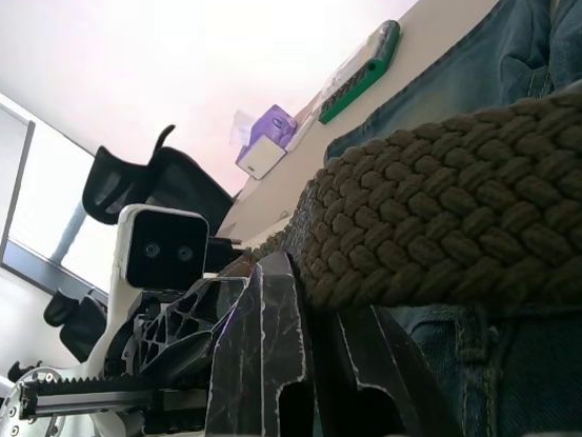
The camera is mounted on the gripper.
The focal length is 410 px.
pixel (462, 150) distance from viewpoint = 70 millimetres
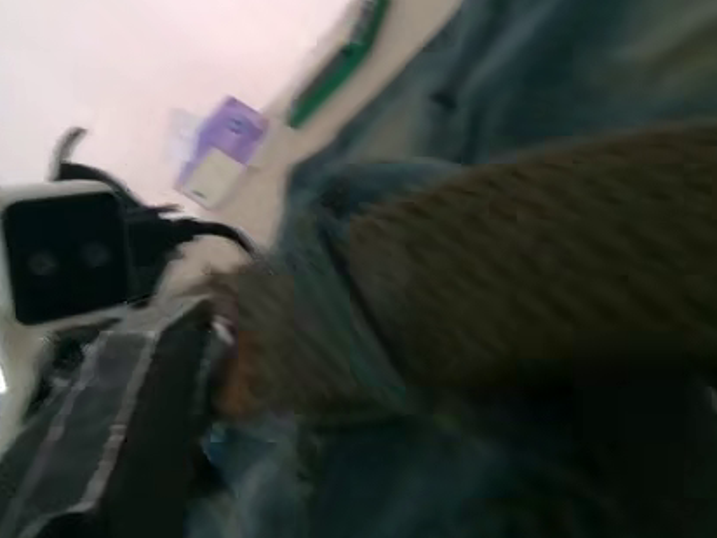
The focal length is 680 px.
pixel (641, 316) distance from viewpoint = 71 millimetres
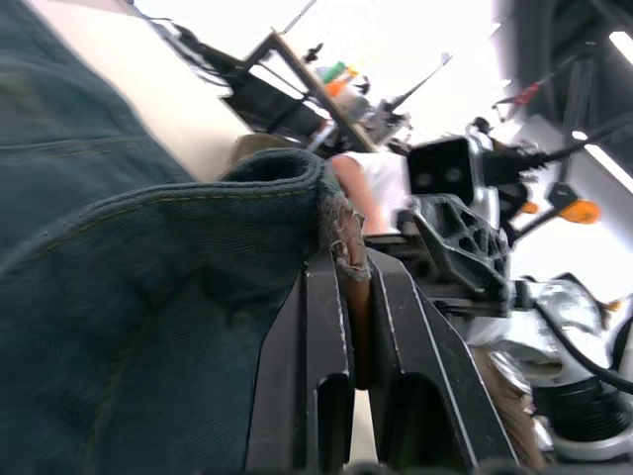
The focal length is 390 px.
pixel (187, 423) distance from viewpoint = 133 millimetres
